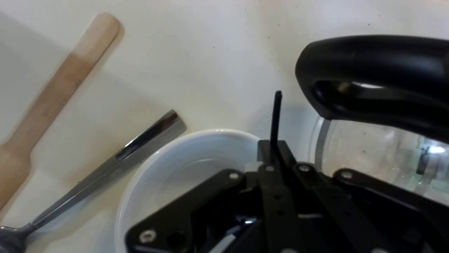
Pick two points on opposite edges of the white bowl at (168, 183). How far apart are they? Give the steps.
True span: about 11.0 cm
Edge pixels: (115, 220), (243, 131)
Span in the image = sqrt((243 - 115)^2 + (220 - 131)^2) = 156 px
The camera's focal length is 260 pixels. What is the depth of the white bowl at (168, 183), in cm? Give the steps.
Distance from the camera = focal length * true span / span in the image = 260 * 11.0 / 156 = 18.3 cm
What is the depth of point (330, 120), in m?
0.213
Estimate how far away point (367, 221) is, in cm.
8.4
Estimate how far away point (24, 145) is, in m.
0.165
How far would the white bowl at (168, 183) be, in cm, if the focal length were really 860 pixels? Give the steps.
Distance from the camera = focal length * true span / span in the image = 860 * 11.0 / 156 = 60.6 cm
